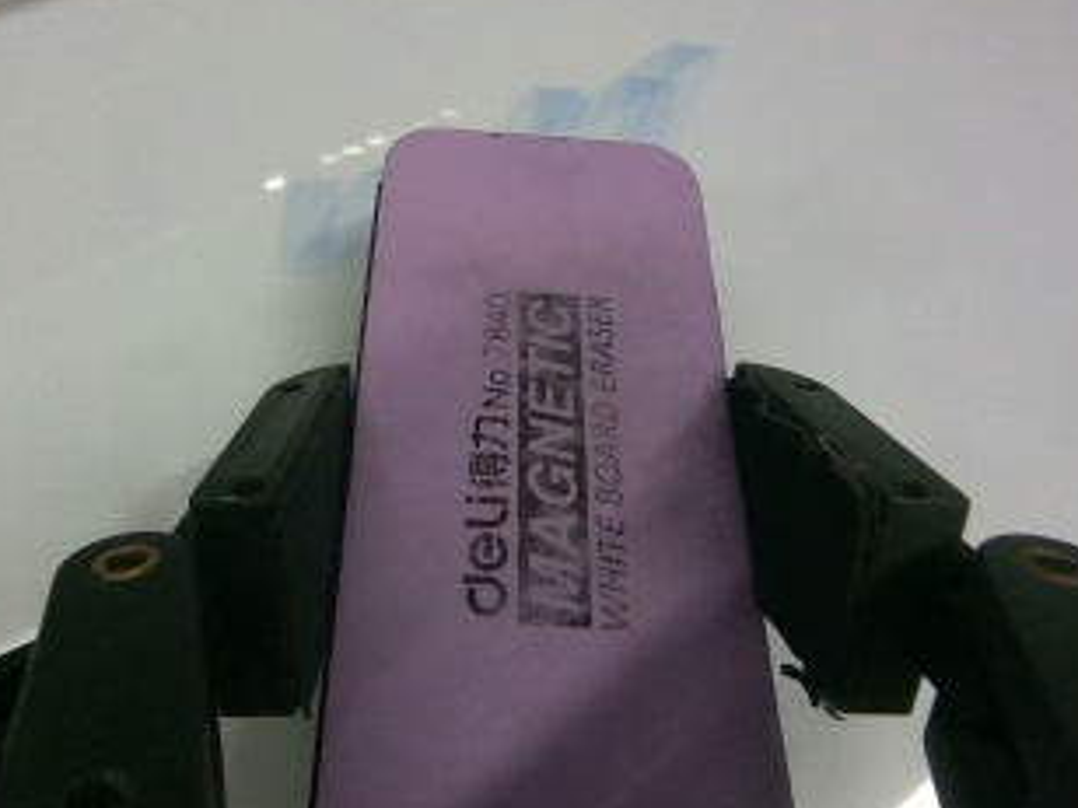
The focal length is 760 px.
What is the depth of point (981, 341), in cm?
15.0
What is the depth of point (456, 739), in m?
0.074
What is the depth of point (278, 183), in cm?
15.4
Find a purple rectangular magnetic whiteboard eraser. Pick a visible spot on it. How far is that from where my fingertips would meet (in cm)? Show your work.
Where the fingertips would meet: at (534, 449), depth ≈ 11.4 cm
Purple rectangular magnetic whiteboard eraser: at (547, 690), depth ≈ 7.6 cm
Forward = object depth − fingertip depth = 7.6 − 11.4 = -3.8 cm
Right of the fingertips ≈ -0.2 cm
Down from the fingertips ≈ 2.2 cm
Total distance = √(forward² + right² + down²) = √((-3.8)² + (-0.2)² + 2.2²) = 4.4 cm
